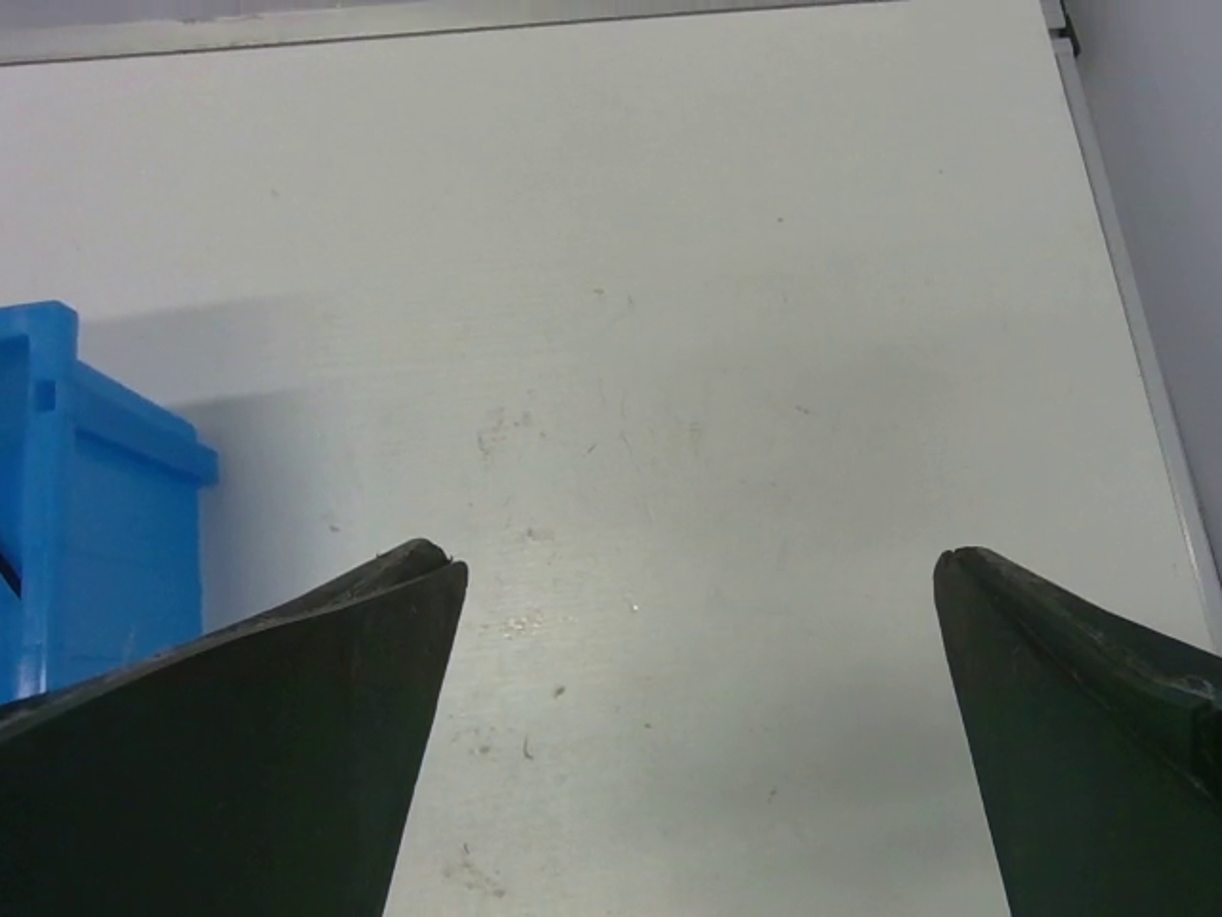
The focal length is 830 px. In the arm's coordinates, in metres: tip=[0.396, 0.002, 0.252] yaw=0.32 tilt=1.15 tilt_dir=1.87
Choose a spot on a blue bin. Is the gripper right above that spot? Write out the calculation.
Blue bin: at (62, 472)
Where the gripper would land: (686, 643)
Gap right in the image ≈ -0.217 m
Gap up in the image ≈ 0.050 m
Image right, in the arm's axes = (cos(yaw), sin(yaw)) = (cos(0.32), sin(0.32)) = (0.949, 0.315)
Image up, in the arm's axes = (-sin(yaw), cos(yaw)) = (-0.315, 0.949)
Move = gap right · image right + gap up · image up = -0.217 · (0.949, 0.315) + 0.050 · (-0.315, 0.949) = (-0.222, -0.021) m
New position = tip + move = (0.396, 0.002) + (-0.222, -0.021) = (0.174, -0.019) m
Length of the move = √((-0.222)² + (-0.021)²) = 0.223 m
Lined up (within 0.02 m)? 0.223 ≥ 0.02, so no
